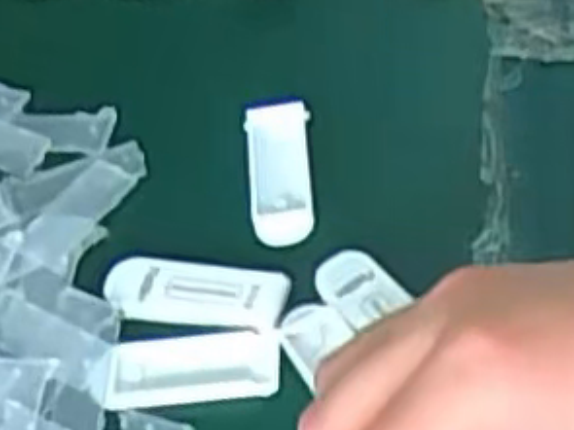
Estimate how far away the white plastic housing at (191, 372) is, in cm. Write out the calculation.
Endpoints: (104, 378), (279, 361)
Real span ≈ 5.3 cm
Apparent span = √((279 - 104)² + (378 - 361)²) = 176 px
Focal length ≈ 1230 px
Distance from the camera = focal length × real span / apparent span = 1230 × 5.3 / 176 = 37.0 cm
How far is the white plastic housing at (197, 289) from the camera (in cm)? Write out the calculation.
Endpoints: (103, 285), (285, 306)
Real span ≈ 5.7 cm
Apparent span = √((285 - 103)² + (306 - 285)²) = 183 px
Distance from the camera = focal length × real span / apparent span = 1230 × 5.7 / 183 = 38.3 cm
